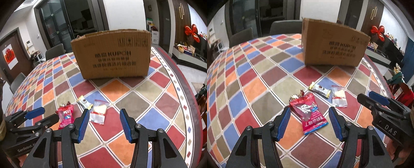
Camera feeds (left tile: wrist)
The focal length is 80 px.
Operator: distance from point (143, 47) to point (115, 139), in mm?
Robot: About 237 mm apart.
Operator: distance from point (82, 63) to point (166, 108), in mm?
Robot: About 282 mm apart.
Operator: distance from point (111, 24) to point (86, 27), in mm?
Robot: About 2668 mm apart.
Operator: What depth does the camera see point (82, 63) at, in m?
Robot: Its depth is about 0.239 m.
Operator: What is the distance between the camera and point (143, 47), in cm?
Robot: About 17.7 cm.
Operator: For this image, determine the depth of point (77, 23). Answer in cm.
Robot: 254.7 cm from the camera.
